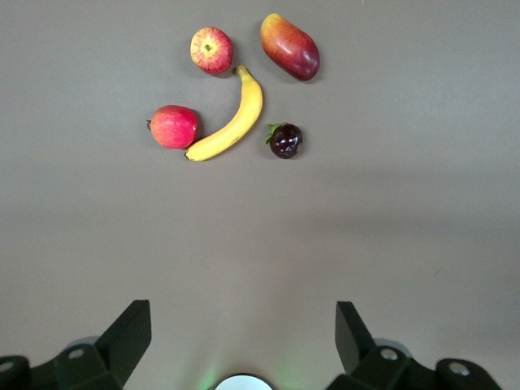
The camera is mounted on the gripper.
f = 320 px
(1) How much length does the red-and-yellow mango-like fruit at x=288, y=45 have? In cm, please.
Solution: Roughly 11.8 cm.
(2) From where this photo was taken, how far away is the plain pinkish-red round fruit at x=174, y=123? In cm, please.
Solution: It's about 52.5 cm away.
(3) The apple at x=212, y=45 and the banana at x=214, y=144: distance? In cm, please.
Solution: Just about 16.0 cm.
